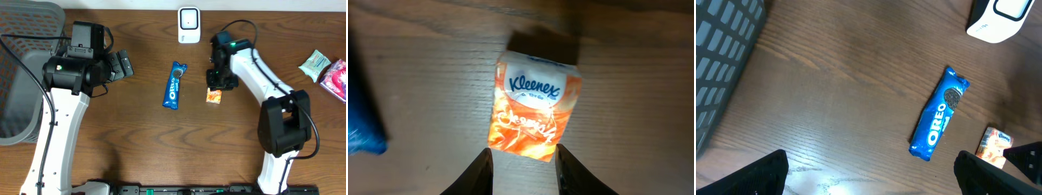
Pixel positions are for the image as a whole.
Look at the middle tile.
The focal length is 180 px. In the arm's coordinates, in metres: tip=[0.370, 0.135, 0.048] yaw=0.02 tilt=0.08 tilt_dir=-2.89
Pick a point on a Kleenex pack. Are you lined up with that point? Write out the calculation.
Kleenex pack: pixel (534, 105)
Going straight down, the gripper lands at: (522, 131)
Error right in the image ≈ 0.006 m
Error up in the image ≈ 0.020 m
Image right, in the arm's axes = (cos(yaw), sin(yaw)) = (cos(0.02), sin(0.02)) = (1.000, 0.020)
Image up, in the arm's axes = (-sin(yaw), cos(yaw)) = (-0.020, 1.000)
Move = error right · image right + error up · image up = 0.006 · (1.000, 0.020) + 0.020 · (-0.020, 1.000) = (0.006, 0.020) m
New position = tip + move = (0.370, 0.135) + (0.006, 0.020) = (0.376, 0.155) m
Length of the move = √(0.006² + 0.020²) = 0.021 m
Lined up (within 0.02 m)? 0.021 ≥ 0.02, so no
